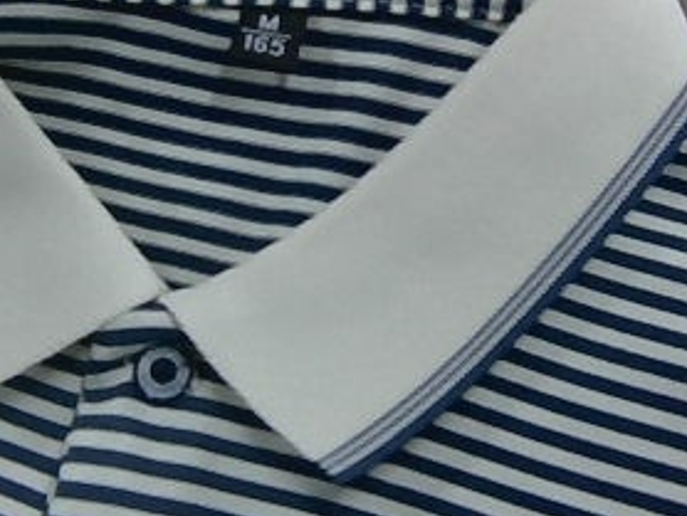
[request] If I'm looking through this camera, how far away is the spot at pixel (408, 502) in metres?
[reply] 0.217
[request] Tell me the distance from the viewpoint to the spot at pixel (475, 102). [metres]
[reply] 0.223
[request] Determine whether the spot at pixel (381, 457) is positioned at a distance of less than 0.1 meters from the camera.
[reply] No.
